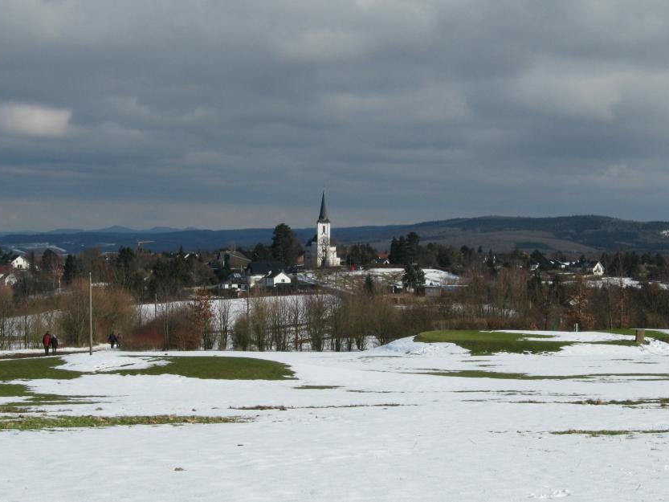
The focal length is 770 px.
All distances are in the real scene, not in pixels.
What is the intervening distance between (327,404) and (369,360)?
2636cm

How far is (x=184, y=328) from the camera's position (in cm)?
7729

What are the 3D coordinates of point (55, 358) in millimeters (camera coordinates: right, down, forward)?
(-17610, 6801, 48609)

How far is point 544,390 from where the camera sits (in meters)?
32.2

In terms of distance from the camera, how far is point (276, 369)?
43813 mm

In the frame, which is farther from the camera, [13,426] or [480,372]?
[480,372]

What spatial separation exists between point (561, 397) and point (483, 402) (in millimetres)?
3651

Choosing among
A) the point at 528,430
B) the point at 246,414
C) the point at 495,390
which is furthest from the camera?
the point at 495,390

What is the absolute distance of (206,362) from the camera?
4565cm

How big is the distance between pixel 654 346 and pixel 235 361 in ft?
107

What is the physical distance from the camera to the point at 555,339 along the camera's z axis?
2352 inches

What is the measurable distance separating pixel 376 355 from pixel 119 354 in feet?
61.9

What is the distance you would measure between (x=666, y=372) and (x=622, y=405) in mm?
17575

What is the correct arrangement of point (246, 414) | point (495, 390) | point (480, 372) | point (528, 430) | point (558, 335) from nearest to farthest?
point (528, 430)
point (246, 414)
point (495, 390)
point (480, 372)
point (558, 335)

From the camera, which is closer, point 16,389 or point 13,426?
point 13,426

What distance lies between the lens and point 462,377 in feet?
132

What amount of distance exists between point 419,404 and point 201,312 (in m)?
51.7

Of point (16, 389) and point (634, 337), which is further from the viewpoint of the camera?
point (634, 337)

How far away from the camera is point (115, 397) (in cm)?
3144

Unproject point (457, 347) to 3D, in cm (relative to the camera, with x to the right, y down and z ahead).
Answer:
(914, 718, 5756)

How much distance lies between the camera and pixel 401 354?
58491mm

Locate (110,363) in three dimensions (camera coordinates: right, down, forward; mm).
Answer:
(-13116, 6582, 45060)

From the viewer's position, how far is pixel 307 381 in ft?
126
